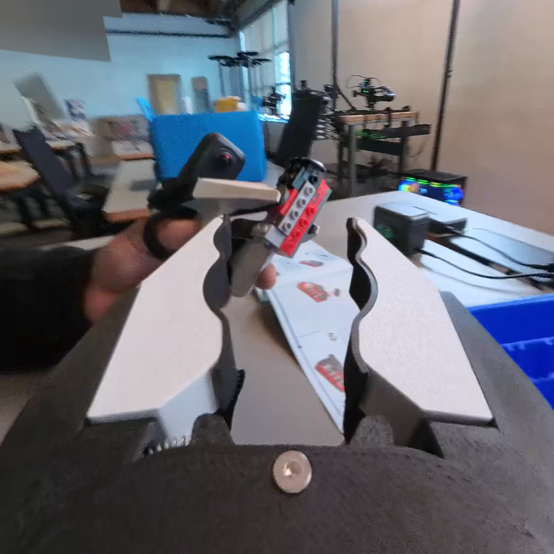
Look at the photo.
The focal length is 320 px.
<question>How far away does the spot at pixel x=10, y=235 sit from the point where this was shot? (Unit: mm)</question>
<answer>3203</answer>
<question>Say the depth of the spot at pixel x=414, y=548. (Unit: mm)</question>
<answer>46</answer>
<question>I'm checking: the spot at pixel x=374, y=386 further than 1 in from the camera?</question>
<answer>Yes</answer>
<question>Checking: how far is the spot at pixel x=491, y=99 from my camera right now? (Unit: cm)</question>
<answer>239.3</answer>
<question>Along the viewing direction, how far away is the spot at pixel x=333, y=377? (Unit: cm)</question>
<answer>26.6</answer>
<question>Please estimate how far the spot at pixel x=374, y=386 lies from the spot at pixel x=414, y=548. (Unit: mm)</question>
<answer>28</answer>
